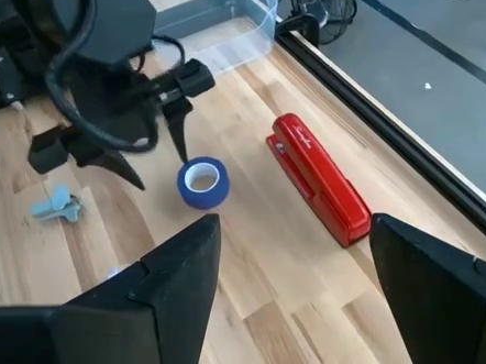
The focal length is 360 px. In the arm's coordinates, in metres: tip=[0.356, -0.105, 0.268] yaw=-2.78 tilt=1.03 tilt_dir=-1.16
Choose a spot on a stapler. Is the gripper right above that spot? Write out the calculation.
Stapler: at (319, 177)
Where the gripper would land: below the picture
Offset right in the picture ≈ 0.028 m
Offset up in the picture ≈ 0.182 m
Picture right, in the arm's axes = (cos(yaw), sin(yaw)) = (cos(-2.78), sin(-2.78)) = (-0.935, -0.354)
Picture up, in the arm's axes = (-sin(yaw), cos(yaw)) = (0.354, -0.935)
Move = offset right · picture right + offset up · picture up = 0.028 · (-0.935, -0.354) + 0.182 · (0.354, -0.935) = (0.038, -0.180) m
Goal = tip + move = (0.356, -0.105) + (0.038, -0.180) = (0.394, -0.285) m
Length of the move = √(0.038² + (-0.180)²) = 0.184 m
Lined up (within 0.02 m)? 0.184 ≥ 0.02, so no
